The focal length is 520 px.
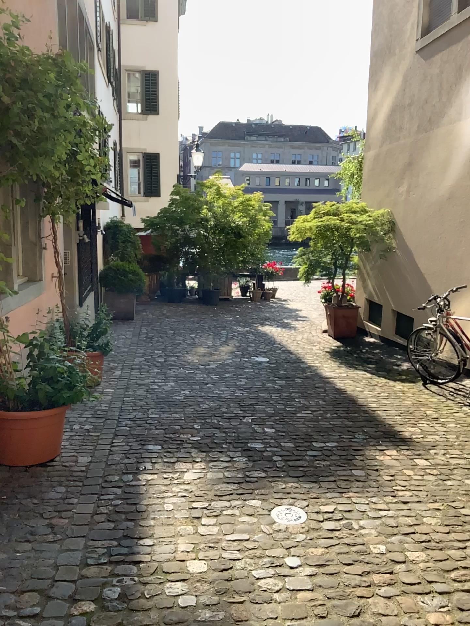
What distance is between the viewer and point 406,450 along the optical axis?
12.4 feet

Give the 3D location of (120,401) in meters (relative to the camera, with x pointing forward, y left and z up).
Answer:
(4.68, 1.04, -0.80)

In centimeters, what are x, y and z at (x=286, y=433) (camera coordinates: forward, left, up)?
(403, -39, -94)

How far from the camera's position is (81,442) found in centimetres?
368

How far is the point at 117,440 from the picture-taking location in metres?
3.74

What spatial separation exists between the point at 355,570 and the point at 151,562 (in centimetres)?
89

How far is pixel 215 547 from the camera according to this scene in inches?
94.7

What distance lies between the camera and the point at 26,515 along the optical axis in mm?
2668

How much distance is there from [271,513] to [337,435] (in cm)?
142

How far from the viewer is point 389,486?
3131 mm

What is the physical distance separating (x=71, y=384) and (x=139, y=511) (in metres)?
1.10

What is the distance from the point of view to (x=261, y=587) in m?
2.14

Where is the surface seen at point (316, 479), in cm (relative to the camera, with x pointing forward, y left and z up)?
(320, -49, -103)

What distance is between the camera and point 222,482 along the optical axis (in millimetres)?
3115

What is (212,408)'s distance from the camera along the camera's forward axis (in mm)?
4578

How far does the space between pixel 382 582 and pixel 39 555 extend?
1494mm
